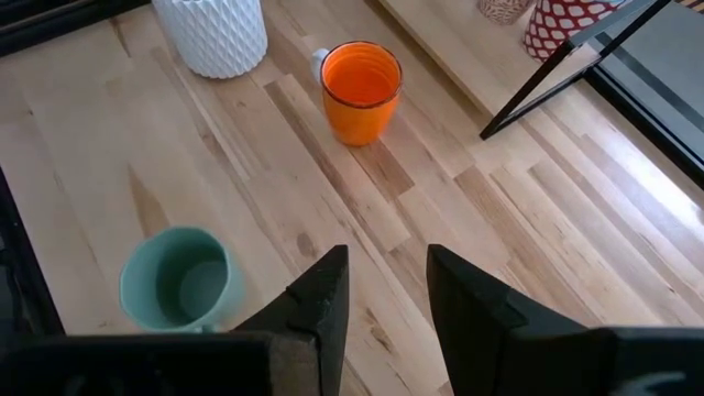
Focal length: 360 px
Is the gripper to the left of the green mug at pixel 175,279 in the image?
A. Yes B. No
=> B.
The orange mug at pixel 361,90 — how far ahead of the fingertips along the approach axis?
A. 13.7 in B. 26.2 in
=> A.
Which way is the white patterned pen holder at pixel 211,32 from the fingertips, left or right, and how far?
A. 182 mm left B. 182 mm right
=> A.
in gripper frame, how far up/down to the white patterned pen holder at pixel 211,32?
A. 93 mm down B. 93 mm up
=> B.
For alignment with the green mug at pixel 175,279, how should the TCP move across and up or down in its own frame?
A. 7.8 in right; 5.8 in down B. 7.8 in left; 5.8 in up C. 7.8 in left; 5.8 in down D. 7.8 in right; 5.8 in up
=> C.
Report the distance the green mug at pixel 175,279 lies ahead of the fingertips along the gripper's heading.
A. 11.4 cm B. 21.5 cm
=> B.
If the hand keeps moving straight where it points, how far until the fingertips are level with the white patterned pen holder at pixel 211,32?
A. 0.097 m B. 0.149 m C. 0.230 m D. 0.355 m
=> D.
